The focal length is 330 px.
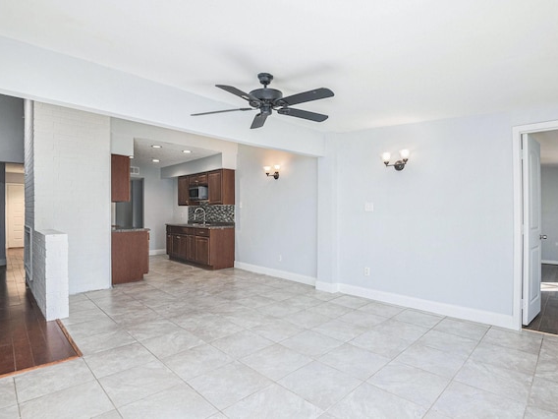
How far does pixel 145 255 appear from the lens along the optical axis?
5740 mm

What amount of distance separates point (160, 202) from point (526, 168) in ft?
26.8

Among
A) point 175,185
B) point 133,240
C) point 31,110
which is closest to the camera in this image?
point 31,110

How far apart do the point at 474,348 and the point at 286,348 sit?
1721 millimetres

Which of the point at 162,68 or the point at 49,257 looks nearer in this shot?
the point at 162,68

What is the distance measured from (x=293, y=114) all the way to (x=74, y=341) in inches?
114

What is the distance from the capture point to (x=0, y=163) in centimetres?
707

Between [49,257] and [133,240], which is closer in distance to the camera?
[49,257]

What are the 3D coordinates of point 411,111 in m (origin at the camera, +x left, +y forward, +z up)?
(-1.50, 3.70, 1.11)

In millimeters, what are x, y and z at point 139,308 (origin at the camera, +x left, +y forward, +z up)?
(1730, 4153, -1224)

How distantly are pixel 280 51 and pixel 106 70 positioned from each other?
148cm

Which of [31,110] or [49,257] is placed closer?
[49,257]

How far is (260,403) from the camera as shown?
84.3 inches

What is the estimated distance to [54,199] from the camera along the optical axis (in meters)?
4.72

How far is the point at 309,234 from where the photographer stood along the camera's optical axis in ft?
17.9

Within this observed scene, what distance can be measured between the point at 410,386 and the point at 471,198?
7.70 feet

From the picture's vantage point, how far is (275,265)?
606cm

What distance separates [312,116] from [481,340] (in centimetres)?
269

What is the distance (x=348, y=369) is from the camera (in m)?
2.59

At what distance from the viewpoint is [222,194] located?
6961 millimetres

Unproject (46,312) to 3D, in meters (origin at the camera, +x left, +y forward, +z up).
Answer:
(2.55, 3.71, -1.13)

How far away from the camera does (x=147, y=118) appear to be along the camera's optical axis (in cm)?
301

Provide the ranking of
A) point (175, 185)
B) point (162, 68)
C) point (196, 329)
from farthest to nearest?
point (175, 185) → point (196, 329) → point (162, 68)
